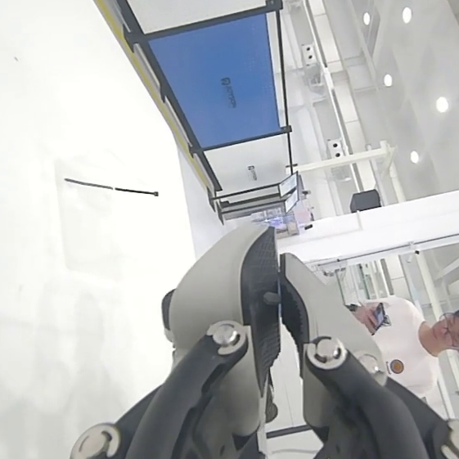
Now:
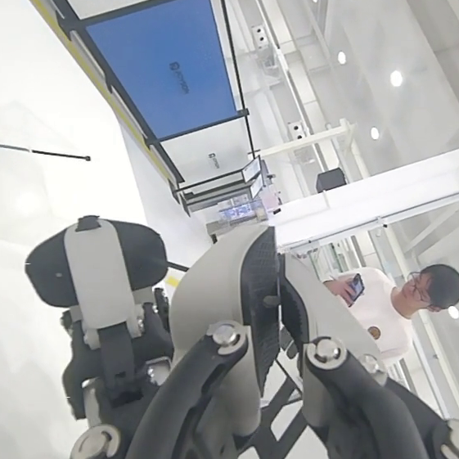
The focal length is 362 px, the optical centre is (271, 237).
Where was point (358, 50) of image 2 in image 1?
[406, 74]
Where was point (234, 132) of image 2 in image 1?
[275, 147]
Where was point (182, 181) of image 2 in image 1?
[219, 189]
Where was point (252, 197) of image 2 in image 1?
[285, 211]
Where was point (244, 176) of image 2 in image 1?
[280, 190]
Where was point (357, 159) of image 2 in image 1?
[394, 182]
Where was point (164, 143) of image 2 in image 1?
[207, 153]
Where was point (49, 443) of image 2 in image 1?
out of view
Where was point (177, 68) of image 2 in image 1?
[225, 83]
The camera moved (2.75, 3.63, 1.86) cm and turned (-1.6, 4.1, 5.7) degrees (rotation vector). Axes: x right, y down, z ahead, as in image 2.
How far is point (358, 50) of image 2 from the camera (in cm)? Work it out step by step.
In image 1: (406, 74)
Lens distortion: small
Corrected for the turn = (406, 74) rotated by (1.6, -4.1, -5.7) degrees = (362, 54)
Parallax in x = 362 - 358 = 4 px, too small to triangulate
Depth by eye ≈ 459.0 cm
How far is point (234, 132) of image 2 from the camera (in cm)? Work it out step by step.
In image 1: (275, 147)
Lens distortion: small
Corrected for the turn = (275, 147) rotated by (1.6, -4.1, -5.7) degrees = (239, 137)
Parallax in x = 239 - 234 = 5 px, too small to triangulate
Depth by eye ≈ 295.1 cm
